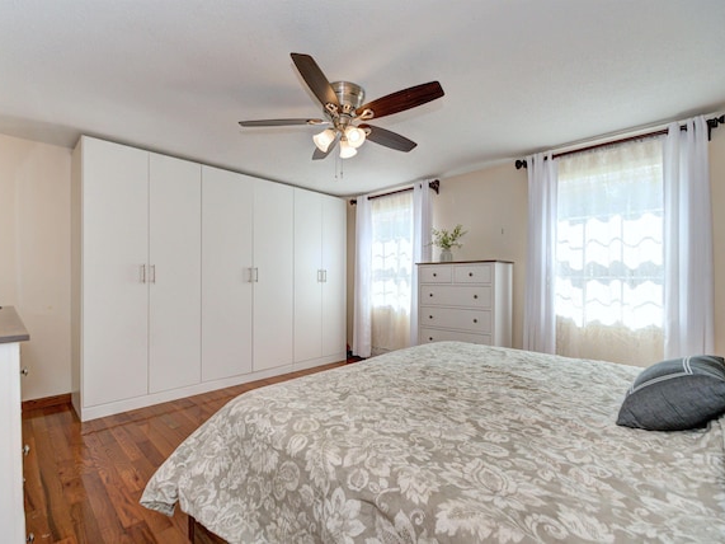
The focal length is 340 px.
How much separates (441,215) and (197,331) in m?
2.99

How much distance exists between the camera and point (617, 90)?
222 centimetres

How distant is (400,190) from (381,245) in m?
0.77

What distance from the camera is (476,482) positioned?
84 centimetres

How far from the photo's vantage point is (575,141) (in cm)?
304

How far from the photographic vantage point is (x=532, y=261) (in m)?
3.27

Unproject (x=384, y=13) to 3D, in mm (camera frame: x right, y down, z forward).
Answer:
(94, -1158, 1536)

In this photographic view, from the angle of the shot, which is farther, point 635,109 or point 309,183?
point 309,183

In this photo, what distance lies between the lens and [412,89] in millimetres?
1706

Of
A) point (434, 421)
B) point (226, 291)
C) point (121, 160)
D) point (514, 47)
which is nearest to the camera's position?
point (434, 421)

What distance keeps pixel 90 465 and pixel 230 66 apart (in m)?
2.54

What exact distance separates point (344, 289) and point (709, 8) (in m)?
4.03

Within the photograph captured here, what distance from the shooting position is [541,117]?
101 inches

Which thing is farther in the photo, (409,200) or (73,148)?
(409,200)

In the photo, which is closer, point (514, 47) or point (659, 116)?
point (514, 47)

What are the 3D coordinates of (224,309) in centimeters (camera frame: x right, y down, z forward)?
(-146, 39, 354)

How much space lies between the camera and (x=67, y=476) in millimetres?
1943

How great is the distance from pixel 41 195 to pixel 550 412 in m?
4.11

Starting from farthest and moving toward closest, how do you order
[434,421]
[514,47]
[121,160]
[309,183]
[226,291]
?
1. [309,183]
2. [226,291]
3. [121,160]
4. [514,47]
5. [434,421]

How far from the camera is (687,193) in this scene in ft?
8.47

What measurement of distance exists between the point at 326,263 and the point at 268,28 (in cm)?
317

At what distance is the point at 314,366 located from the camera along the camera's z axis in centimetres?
443

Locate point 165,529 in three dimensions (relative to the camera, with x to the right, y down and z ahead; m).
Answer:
(-0.92, 1.20, 1.56)
